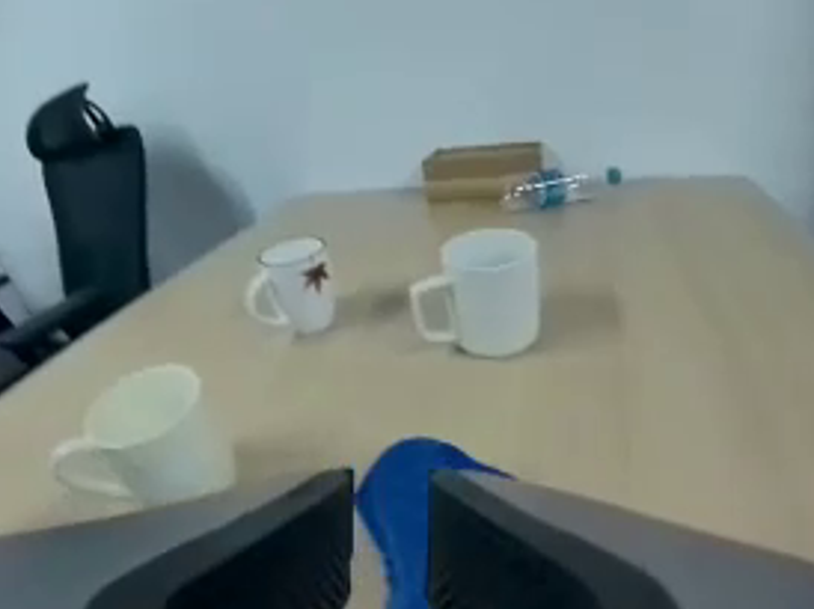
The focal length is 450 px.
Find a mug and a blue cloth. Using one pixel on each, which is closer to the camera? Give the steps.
Mug: pixel (494, 286), depth: about 36.8 cm
Blue cloth: pixel (393, 497), depth: about 26.8 cm
Comparison: 26.8 < 36.8
Answer: blue cloth
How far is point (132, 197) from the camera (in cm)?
95.1
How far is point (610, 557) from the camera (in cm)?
6.4
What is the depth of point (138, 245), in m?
0.97
